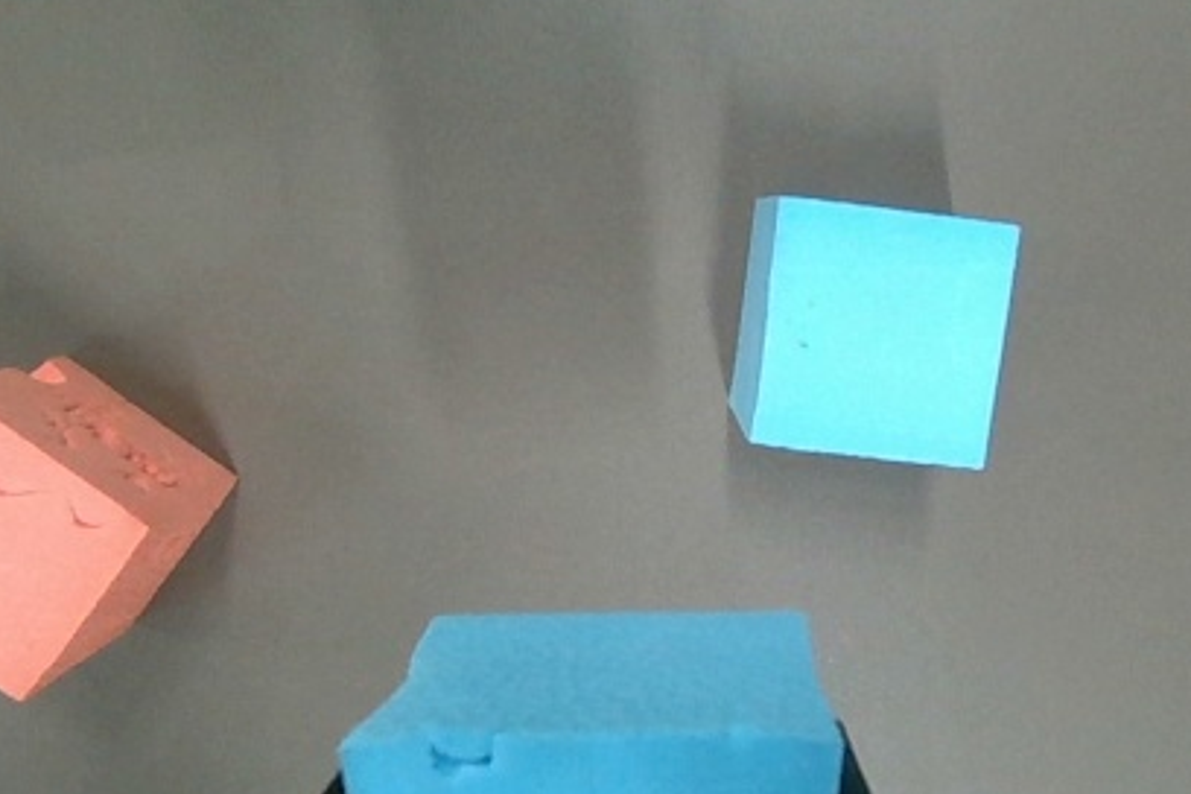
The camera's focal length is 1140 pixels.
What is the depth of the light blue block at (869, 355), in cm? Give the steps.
Real size: about 6.1 cm
Edges: (856, 454), (889, 209)
Apparent size = sqrt((889 - 856)^2 + (454 - 209)^2) = 247 px
Depth = focal length * real size / apparent size = 1140 * 6.1 / 247 = 28.2 cm
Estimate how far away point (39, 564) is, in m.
0.279
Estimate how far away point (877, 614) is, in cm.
35.1
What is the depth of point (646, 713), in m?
0.134
